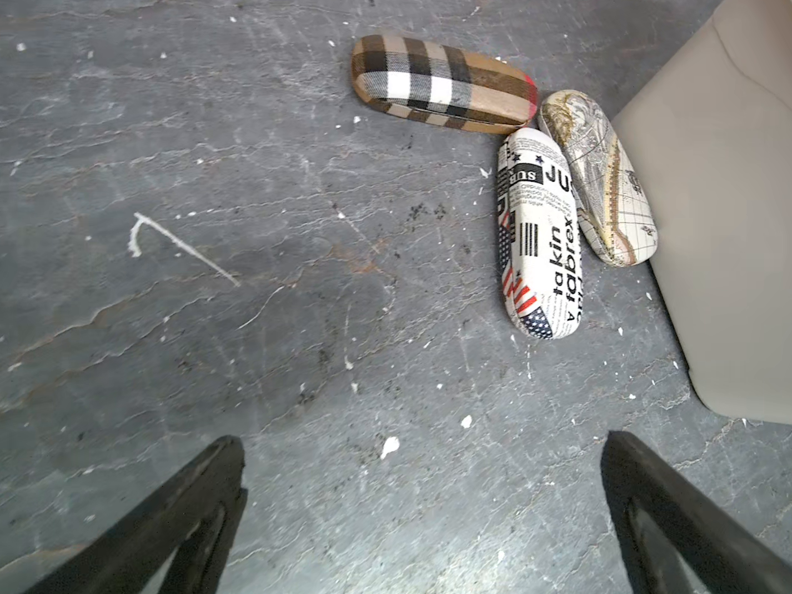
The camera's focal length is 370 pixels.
Operator: What's the grasp width for the newspaper-print case at pixel (539, 234), in metres? Format: JSON
Robot: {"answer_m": 0.062}
Operator: Which is the more distant of the cream storage box and the map-print case at pixel (600, 178)? Format: JSON
Robot: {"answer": "map-print case"}
Operator: how far the plaid case at pixel (445, 85) from the newspaper-print case at pixel (539, 234)
Use metres. Format: JSON
Robot: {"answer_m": 0.125}
Operator: In this picture, how far from the camera is the plaid case at pixel (445, 85), in metres? Format: JSON
Robot: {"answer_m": 0.279}
